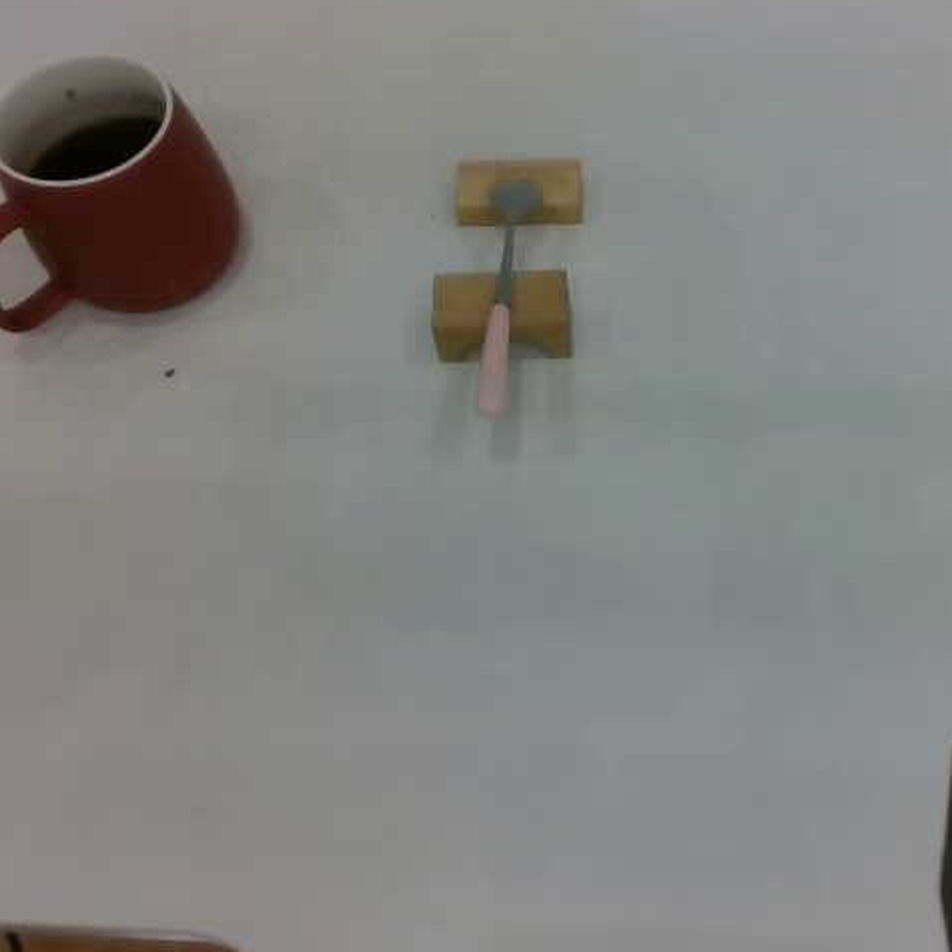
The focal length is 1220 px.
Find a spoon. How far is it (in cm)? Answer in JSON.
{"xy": [500, 311], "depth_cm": 55.0}
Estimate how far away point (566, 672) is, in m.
0.499
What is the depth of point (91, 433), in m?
0.554
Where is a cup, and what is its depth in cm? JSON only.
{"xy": [119, 189], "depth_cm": 52.4}
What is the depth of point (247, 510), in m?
0.535
